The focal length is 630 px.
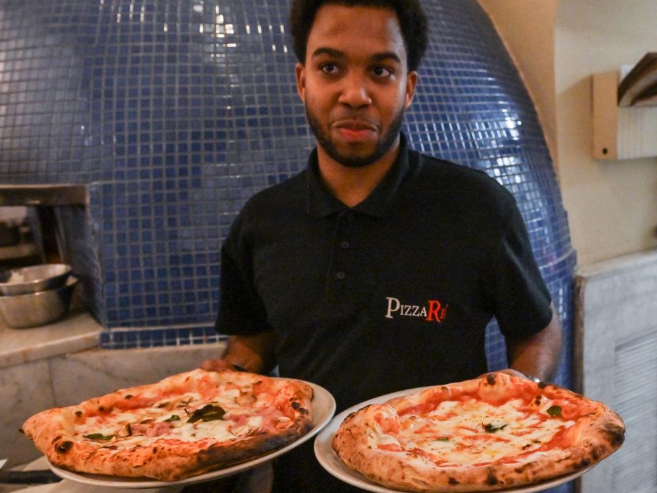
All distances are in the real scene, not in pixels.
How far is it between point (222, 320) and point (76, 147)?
0.98 m

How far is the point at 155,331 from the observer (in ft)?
7.66

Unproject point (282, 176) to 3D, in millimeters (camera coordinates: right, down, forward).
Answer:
(-173, -260, 2375)

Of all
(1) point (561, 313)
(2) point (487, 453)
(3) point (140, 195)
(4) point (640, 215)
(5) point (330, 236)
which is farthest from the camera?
(4) point (640, 215)

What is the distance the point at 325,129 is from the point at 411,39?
0.34 meters

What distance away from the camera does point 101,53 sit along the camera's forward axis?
8.01 ft

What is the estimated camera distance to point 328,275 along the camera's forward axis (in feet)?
5.33

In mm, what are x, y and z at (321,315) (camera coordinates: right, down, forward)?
(-18, 179, 1643)

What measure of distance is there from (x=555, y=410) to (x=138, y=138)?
5.66 feet

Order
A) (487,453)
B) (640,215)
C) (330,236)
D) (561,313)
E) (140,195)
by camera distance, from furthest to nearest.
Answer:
(640,215) > (561,313) > (140,195) > (330,236) > (487,453)

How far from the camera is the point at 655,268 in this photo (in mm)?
3291

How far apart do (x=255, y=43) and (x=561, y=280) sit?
5.59 ft

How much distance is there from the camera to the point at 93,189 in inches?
92.4

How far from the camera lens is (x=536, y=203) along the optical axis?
277 cm

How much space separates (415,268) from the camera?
1.59 m

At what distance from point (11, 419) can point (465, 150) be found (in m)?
2.00

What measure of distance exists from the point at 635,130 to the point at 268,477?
2440 millimetres

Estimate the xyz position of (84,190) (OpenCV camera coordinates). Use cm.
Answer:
(-90, -20, 236)

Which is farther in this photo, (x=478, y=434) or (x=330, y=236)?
(x=330, y=236)

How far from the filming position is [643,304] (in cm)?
325

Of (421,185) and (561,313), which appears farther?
(561,313)

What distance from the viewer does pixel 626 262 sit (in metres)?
3.18

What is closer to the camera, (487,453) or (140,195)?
(487,453)
